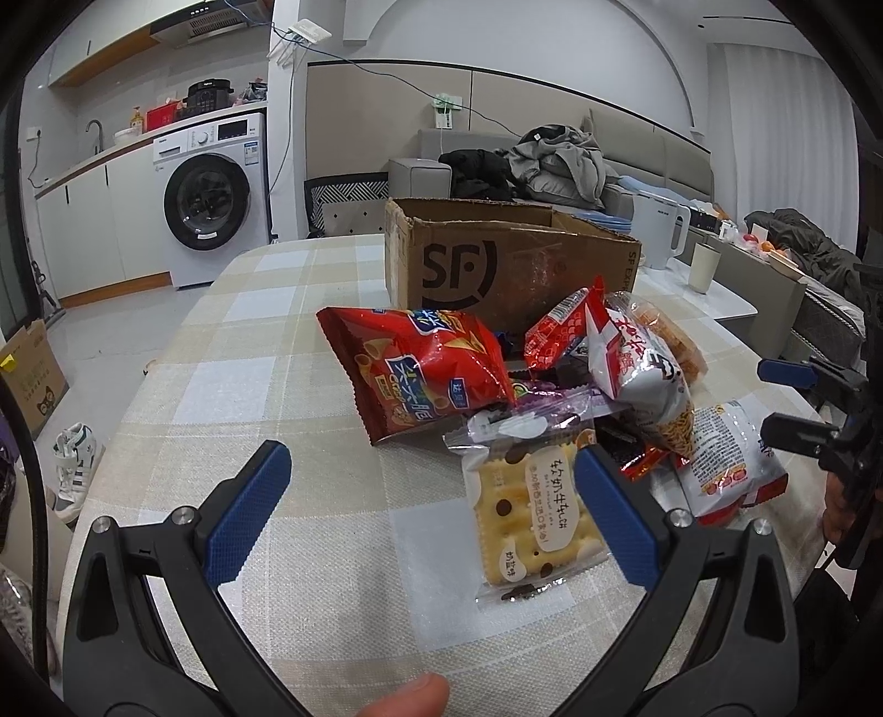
Compute the position of the white kettle relative to the camera in cm. Axis convention: x right, y up, z backward. (78.7, 46.7, -93.2)
